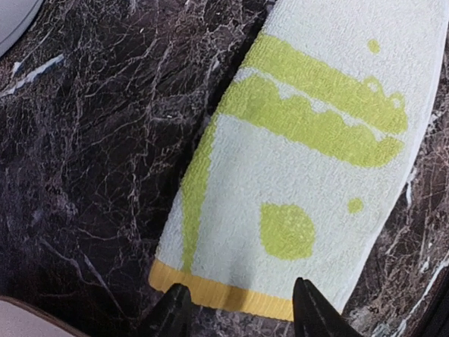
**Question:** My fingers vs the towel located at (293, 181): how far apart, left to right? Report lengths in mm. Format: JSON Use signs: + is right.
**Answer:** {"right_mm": 27}

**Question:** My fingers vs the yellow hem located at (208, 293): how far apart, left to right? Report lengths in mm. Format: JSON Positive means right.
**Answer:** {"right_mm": -17}

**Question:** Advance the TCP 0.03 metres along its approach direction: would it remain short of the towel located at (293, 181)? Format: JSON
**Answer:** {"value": true}

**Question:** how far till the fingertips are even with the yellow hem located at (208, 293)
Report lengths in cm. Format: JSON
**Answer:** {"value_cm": 2}

